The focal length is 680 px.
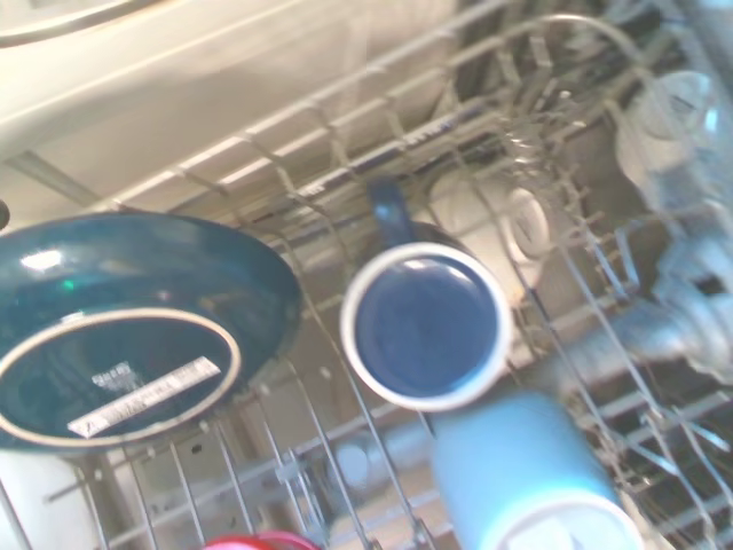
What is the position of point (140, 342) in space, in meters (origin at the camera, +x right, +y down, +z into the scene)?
(-0.118, 0.031, 0.344)

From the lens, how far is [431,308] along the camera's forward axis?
13.82 inches

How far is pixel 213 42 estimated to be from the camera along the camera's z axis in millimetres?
407

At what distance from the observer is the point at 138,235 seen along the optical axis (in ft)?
1.007

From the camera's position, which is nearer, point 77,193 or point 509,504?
point 509,504

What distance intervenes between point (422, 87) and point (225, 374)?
40.5 centimetres

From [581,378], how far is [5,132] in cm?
37.1

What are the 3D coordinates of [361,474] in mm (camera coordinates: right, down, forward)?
(-9, 126, 442)

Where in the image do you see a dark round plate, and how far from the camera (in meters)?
[132, 325], 0.332 meters

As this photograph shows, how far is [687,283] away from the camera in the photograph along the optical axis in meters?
0.373

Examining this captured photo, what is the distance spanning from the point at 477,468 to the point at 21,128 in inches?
12.53

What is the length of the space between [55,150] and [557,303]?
54.2cm

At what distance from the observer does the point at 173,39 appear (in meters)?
0.383

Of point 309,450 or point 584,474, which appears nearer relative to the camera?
point 584,474

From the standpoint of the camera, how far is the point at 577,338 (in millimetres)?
448

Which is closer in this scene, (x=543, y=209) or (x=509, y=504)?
(x=509, y=504)

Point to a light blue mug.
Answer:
[522,477]

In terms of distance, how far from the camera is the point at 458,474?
0.357 meters

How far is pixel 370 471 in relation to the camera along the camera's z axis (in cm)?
44.1
